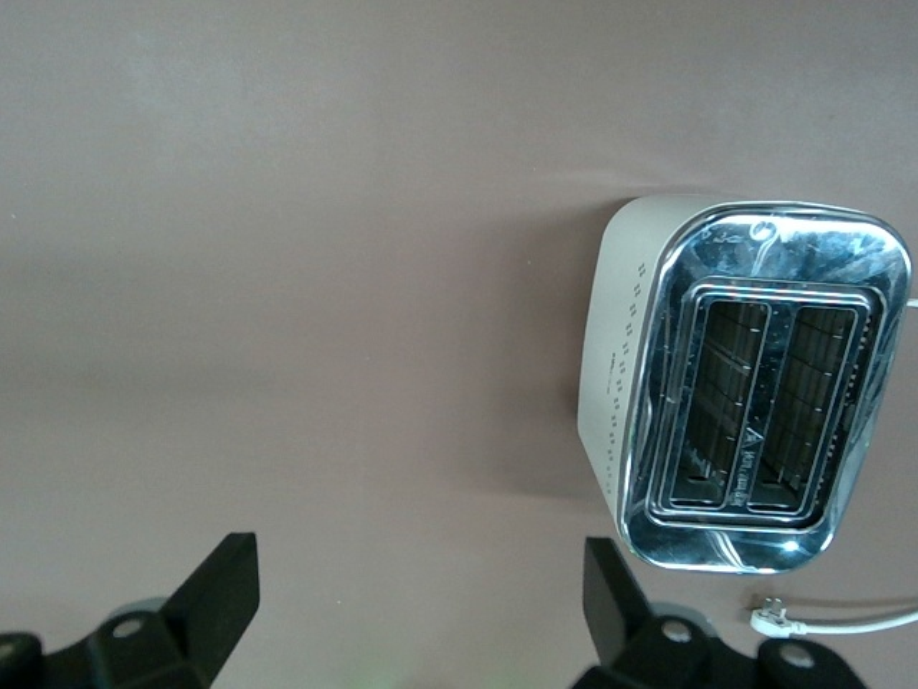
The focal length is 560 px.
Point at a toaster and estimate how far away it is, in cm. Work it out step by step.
Pixel: (743, 322)
Edge pixels: (714, 570), (760, 203)
Apparent span = √((760 − 714)² + (570 − 203)²) = 370 px
Actual span ≈ 24.0 cm
Depth = focal length × actual span / apparent span = 560 × 24.0 / 370 = 36.3 cm
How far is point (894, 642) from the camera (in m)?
0.61
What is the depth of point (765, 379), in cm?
33.5
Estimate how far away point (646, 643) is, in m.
0.10
